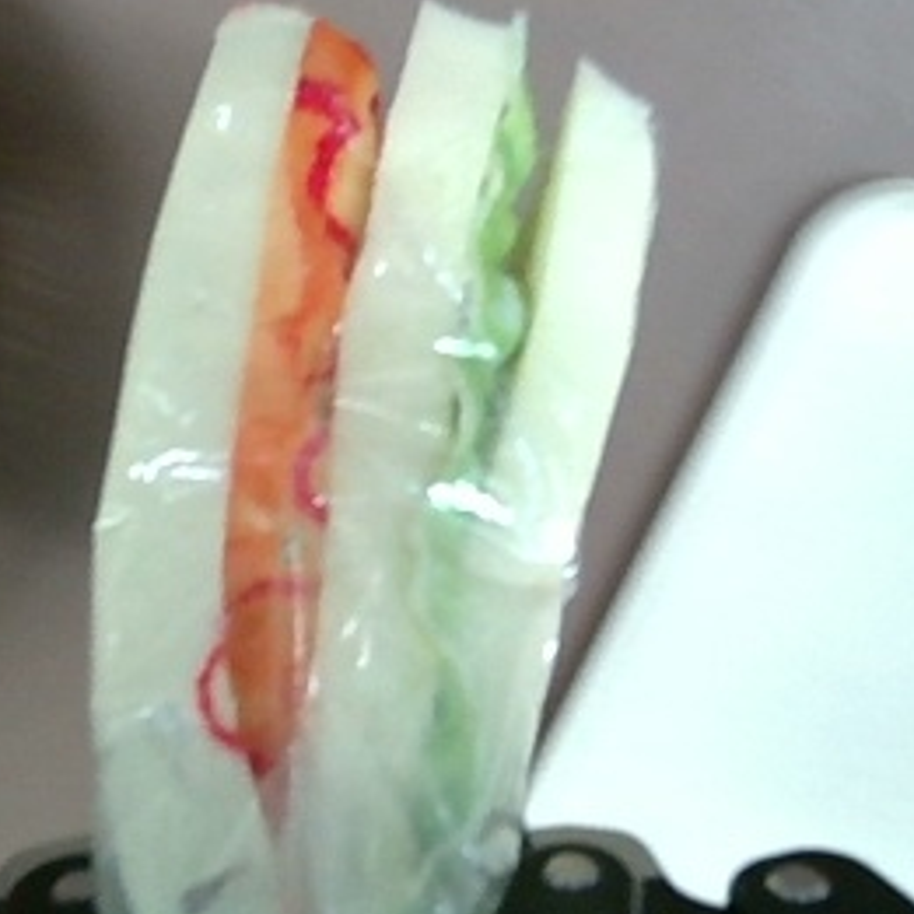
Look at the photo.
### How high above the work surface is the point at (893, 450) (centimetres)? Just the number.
0.0

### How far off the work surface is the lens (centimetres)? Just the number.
40.1

